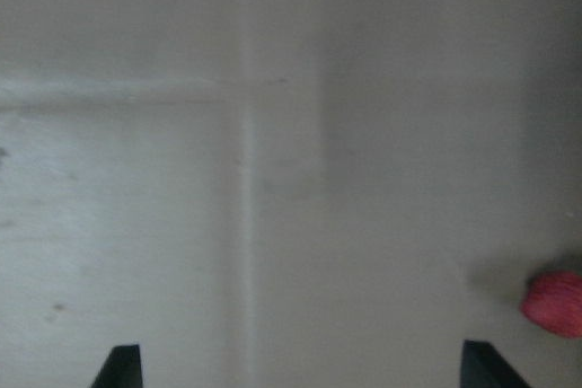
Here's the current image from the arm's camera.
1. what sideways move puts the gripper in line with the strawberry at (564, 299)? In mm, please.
right 135mm
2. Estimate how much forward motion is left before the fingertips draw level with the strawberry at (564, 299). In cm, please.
approximately 9.3cm
